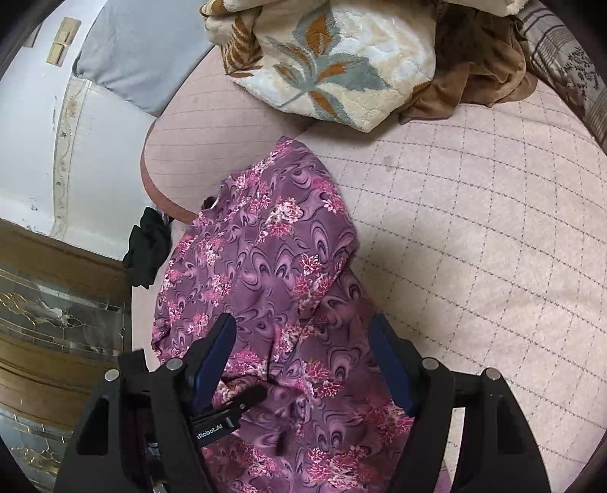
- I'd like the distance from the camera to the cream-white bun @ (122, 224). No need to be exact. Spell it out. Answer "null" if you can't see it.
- null
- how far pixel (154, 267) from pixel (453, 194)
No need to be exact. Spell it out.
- Seventy centimetres.
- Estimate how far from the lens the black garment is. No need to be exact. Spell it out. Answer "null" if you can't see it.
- Fifty-five centimetres.
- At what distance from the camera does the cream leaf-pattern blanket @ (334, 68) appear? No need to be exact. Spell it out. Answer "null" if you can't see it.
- Eighteen centimetres.
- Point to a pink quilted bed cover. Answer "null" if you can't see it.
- (474, 235)
